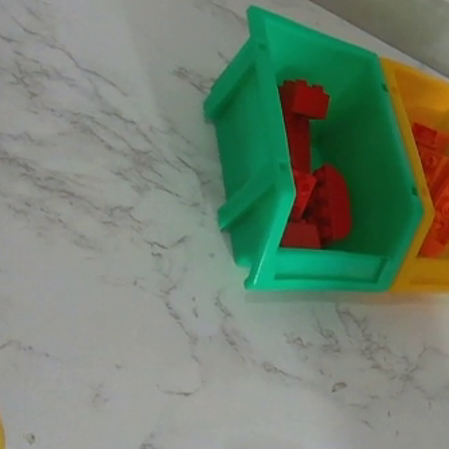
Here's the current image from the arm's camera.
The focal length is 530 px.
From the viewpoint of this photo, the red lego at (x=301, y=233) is 35.6 cm away.
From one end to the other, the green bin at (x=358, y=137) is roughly 18.5 cm.
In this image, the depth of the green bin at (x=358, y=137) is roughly 40.7 cm.
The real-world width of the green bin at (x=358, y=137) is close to 13.0 cm.
